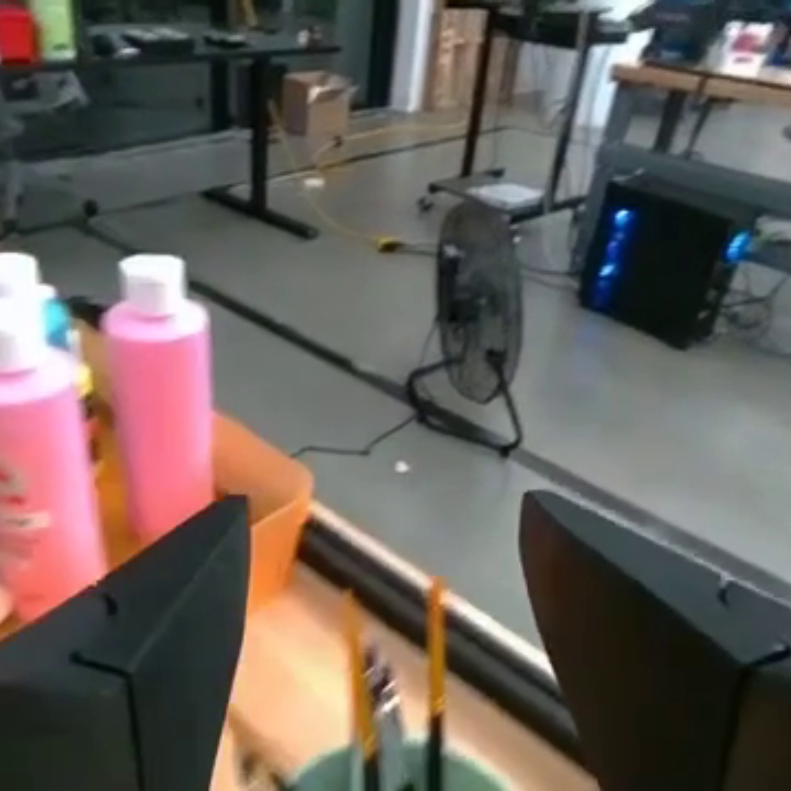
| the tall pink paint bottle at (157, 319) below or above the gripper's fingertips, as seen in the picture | Above |
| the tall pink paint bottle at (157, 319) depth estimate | 33.7 cm |
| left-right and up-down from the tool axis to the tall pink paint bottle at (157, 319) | Left: 9.3 cm and down: 2.9 cm |
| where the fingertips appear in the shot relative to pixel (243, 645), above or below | Above |
